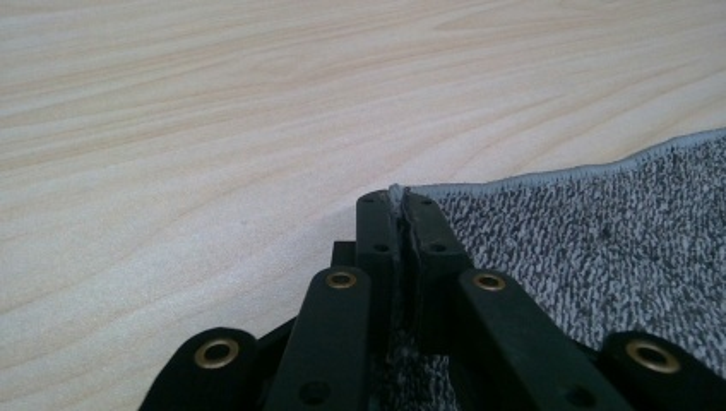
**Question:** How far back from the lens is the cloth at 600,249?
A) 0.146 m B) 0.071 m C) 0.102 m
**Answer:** C) 0.102 m

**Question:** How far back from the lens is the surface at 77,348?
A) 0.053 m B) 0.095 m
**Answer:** B) 0.095 m

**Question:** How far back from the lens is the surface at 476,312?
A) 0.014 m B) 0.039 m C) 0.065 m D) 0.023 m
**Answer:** C) 0.065 m

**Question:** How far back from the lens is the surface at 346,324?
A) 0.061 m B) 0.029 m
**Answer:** A) 0.061 m

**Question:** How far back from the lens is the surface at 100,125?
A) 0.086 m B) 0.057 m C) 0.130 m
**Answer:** C) 0.130 m

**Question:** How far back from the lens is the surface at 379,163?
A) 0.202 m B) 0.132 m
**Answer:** B) 0.132 m

